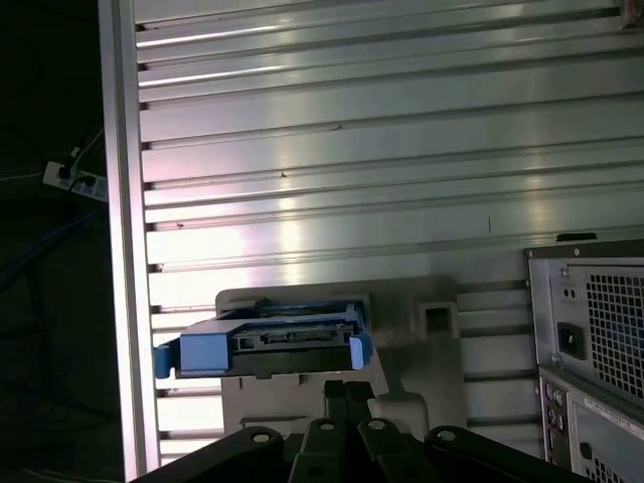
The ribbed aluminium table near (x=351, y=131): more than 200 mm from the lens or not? yes
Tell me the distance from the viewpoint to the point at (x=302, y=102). 37.9 cm
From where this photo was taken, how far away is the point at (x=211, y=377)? 21.5 cm
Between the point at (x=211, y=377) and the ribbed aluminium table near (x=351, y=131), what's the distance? 25.4 cm
